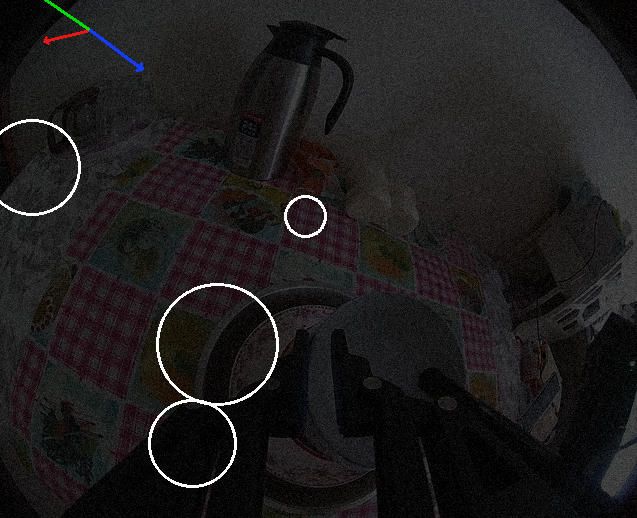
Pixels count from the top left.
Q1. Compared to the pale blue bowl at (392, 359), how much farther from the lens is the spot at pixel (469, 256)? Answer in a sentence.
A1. The spot at pixel (469, 256) sits 40.0 centimetres further back.

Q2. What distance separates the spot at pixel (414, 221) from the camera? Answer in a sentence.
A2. It's roughly 42.0 centimetres from the lens.

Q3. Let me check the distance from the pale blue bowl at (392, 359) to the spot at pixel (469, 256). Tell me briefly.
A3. Approximately 54.3 centimetres.

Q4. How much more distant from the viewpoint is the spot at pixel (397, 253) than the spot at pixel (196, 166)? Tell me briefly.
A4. Just about 7.8 centimetres.

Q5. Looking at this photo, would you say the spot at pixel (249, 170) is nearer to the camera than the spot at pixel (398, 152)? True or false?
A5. true

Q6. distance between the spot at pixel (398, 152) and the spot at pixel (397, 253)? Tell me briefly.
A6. About 24.9 centimetres apart.

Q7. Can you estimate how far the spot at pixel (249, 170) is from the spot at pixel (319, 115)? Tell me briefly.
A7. roughly 21.2 centimetres

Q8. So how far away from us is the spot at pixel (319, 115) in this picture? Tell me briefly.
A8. 44.0 centimetres or so.

